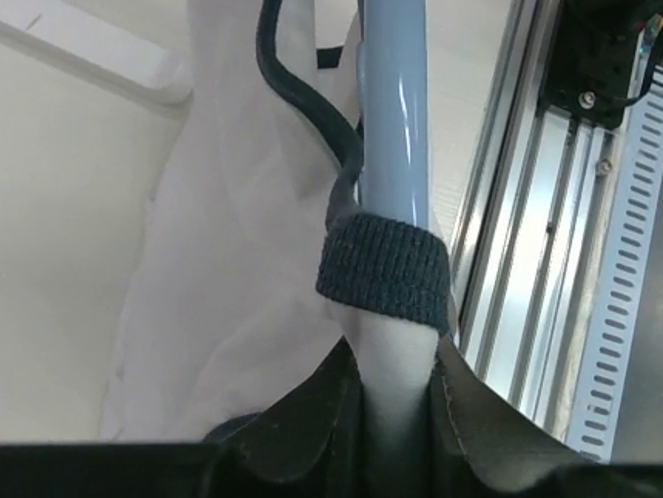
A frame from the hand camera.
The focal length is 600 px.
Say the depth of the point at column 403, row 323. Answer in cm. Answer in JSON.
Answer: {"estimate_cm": 10.7}
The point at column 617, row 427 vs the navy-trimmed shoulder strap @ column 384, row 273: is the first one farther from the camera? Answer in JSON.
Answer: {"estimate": true}
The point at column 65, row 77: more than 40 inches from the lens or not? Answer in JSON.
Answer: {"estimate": false}
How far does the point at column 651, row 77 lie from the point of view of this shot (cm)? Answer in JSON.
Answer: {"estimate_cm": 46.2}
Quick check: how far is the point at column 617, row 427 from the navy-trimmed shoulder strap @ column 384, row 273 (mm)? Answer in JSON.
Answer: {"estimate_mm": 396}
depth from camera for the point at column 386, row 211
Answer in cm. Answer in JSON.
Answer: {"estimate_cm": 11.2}
